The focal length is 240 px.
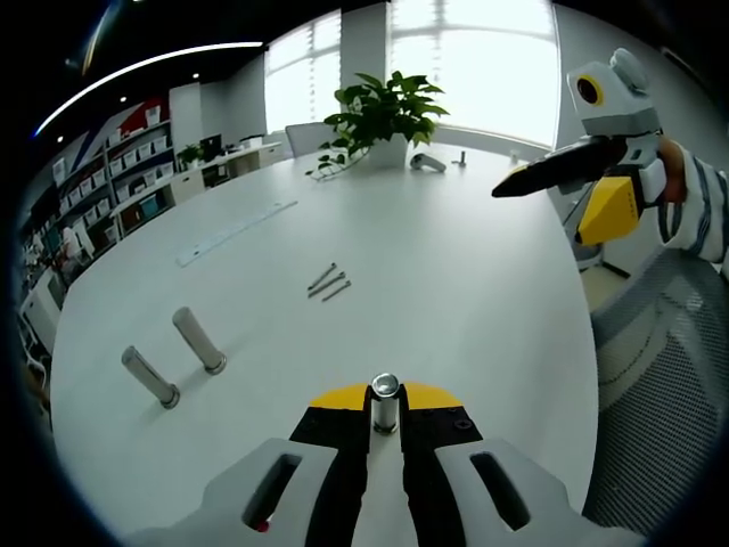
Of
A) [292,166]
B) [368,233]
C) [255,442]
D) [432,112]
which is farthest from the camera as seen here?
[292,166]

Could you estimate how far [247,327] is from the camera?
0.22m

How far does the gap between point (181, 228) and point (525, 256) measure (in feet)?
2.43

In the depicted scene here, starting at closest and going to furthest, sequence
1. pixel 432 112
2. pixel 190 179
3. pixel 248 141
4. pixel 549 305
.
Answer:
pixel 549 305
pixel 432 112
pixel 190 179
pixel 248 141

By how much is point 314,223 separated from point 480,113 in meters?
2.25

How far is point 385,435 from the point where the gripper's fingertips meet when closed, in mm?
55

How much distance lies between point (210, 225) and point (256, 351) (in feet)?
1.35

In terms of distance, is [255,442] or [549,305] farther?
[549,305]

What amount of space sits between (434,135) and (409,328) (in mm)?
2438

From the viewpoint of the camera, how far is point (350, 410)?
0.266 ft

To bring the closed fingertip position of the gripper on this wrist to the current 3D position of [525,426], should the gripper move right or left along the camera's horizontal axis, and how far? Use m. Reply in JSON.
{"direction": "right", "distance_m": 0.106}

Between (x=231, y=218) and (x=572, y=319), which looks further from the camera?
(x=231, y=218)

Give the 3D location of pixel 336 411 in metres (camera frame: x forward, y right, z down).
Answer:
(0.080, -0.017, 0.050)

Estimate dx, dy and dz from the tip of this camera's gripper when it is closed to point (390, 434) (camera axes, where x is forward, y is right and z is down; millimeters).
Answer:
(27, 3, 48)

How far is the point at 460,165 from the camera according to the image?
880 mm

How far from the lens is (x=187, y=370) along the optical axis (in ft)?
0.55

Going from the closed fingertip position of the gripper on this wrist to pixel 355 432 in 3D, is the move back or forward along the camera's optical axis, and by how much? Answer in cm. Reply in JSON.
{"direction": "back", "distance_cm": 4.8}

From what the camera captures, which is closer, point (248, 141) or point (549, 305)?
point (549, 305)

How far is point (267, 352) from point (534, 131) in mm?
2493

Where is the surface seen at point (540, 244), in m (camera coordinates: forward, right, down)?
(0.359, 0.281, -0.061)

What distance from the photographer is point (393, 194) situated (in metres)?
0.53

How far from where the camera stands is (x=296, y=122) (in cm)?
288.5

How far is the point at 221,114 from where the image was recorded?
3327mm

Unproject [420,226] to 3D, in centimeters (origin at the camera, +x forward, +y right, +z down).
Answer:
(39.3, 6.6, -8.8)

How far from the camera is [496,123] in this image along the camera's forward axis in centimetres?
173.5

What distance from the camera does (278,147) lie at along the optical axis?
2561 millimetres

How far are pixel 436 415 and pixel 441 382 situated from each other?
10.6 cm
